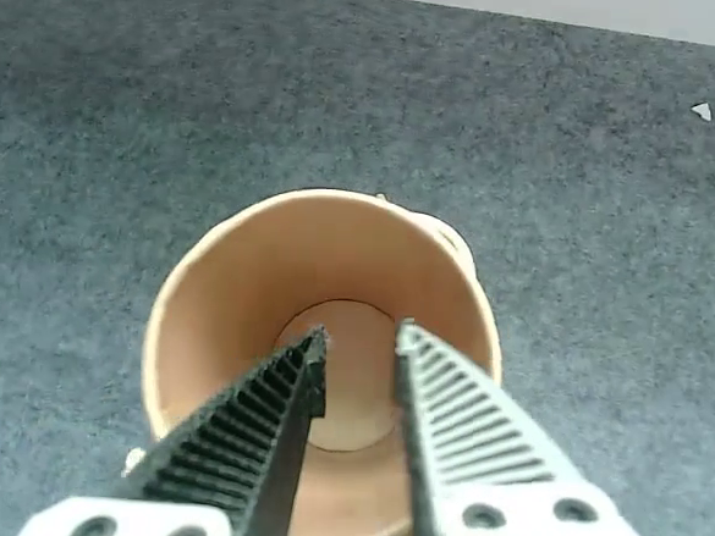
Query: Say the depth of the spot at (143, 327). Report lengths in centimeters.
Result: Approximately 30 centimetres.
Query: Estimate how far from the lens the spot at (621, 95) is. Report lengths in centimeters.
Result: Approximately 33 centimetres.
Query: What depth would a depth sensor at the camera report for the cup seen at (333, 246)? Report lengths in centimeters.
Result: Approximately 15 centimetres.
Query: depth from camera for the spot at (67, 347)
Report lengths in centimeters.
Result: Approximately 30 centimetres.
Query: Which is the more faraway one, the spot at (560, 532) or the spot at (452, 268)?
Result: The spot at (452, 268).
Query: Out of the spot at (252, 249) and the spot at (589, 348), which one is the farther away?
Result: The spot at (589, 348).
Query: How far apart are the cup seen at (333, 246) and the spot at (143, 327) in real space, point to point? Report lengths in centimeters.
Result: Approximately 20 centimetres.
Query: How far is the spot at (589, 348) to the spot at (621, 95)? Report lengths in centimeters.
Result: Approximately 15 centimetres.
